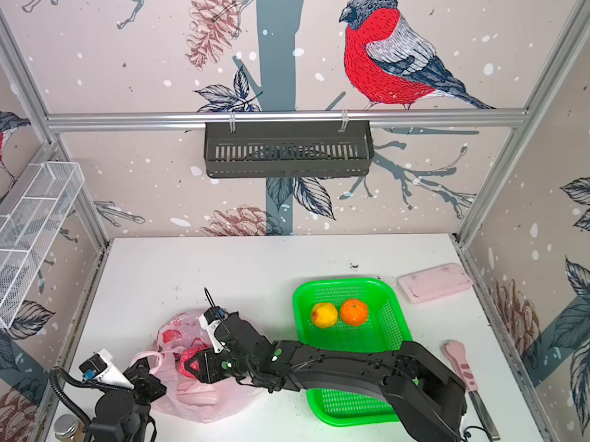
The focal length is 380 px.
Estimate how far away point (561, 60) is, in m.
0.847
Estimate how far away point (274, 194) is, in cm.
117.7
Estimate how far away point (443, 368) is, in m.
0.534
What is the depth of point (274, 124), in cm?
94.9
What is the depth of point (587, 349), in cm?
78.7
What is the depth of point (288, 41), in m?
0.863
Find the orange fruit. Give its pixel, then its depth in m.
(353, 311), 0.987 m
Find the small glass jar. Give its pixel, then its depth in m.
(69, 425), 0.750 m
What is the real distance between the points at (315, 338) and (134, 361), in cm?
47.2
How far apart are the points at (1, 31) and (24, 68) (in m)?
0.079
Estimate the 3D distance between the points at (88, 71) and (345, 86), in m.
0.619
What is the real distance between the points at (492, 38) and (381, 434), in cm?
92.5
